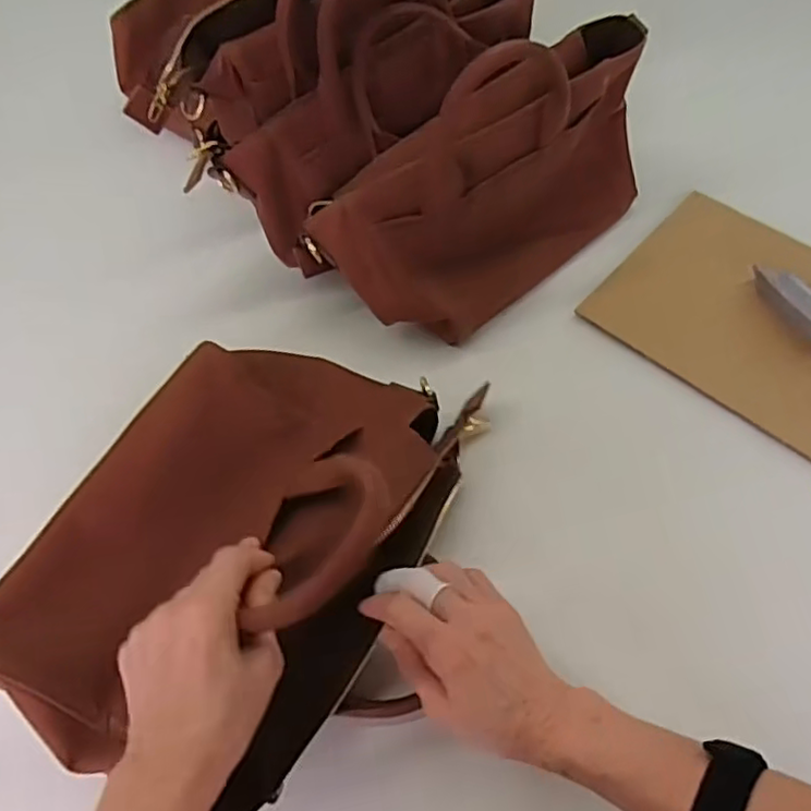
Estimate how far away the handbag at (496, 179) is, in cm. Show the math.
Opposite edges: (360, 298), (645, 27)
Real size: about 32.0 cm
Size in pixels = sqrt((645 - 360)^2 + (298 - 27)^2) = 393 px
Focal length: about 700 px
Distance = focal length * real size / size in pixels = 700 * 32.0 / 393 = 57.0 cm
